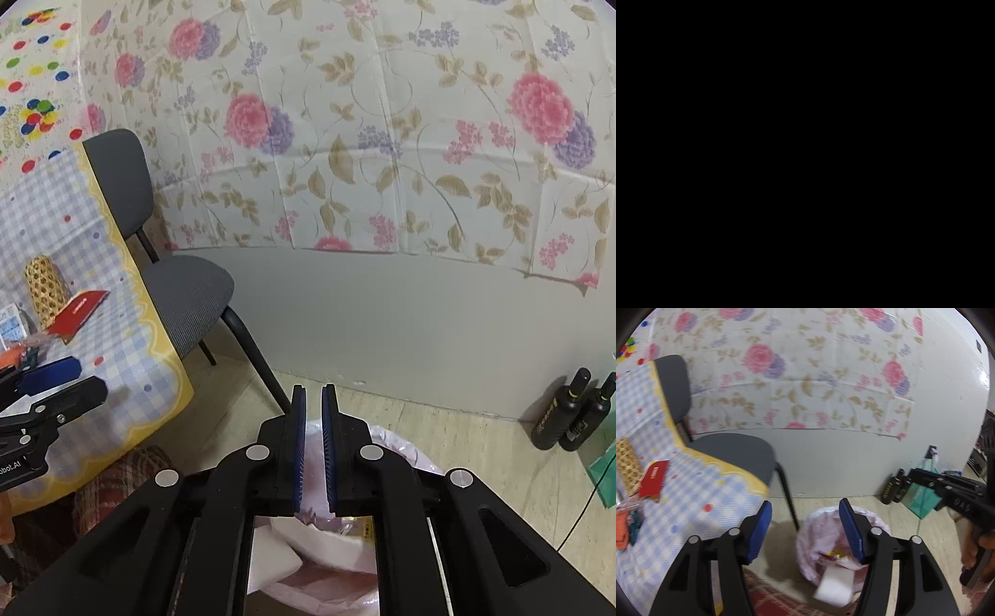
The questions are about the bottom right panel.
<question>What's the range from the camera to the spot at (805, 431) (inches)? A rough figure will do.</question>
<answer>Maybe 22 in.</answer>
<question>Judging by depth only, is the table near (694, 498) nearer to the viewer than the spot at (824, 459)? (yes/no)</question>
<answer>Yes</answer>
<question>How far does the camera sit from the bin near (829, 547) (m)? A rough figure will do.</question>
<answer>About 0.41 m.</answer>
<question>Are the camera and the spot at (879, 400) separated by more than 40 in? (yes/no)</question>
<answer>No</answer>
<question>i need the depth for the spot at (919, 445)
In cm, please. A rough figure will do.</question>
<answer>Estimated at 60 cm.</answer>
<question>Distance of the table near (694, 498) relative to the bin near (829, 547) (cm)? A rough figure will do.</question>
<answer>Best guess: 40 cm.</answer>
